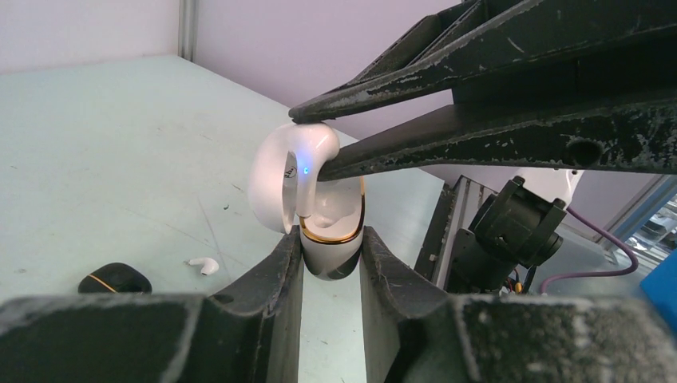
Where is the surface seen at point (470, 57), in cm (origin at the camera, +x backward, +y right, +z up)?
(-9.0, 3.4, 3.6)

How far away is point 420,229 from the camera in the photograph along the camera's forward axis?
53.7 cm

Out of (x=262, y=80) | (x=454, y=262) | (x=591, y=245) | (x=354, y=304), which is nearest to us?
(x=354, y=304)

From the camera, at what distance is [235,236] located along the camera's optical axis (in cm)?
41.1

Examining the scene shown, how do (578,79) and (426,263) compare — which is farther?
(426,263)

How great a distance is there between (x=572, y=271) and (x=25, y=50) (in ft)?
3.173

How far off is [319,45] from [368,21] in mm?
116

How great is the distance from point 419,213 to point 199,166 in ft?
1.157

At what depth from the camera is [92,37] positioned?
64.2 cm

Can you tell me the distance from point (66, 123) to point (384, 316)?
0.595 m

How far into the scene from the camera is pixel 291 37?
2.434ft

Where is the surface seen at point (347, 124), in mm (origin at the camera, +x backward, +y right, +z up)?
(-766, 15, 152)

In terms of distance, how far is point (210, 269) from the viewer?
0.351 metres

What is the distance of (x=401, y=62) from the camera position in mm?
129

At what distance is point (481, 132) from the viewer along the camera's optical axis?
97 mm

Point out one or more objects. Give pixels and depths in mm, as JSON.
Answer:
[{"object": "small black case", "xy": [114, 278], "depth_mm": 297}, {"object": "earbud", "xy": [317, 148], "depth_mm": 106}, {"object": "white charging case", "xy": [330, 251], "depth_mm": 113}]

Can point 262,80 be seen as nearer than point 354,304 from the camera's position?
No

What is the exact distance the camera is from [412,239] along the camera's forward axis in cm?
51.1
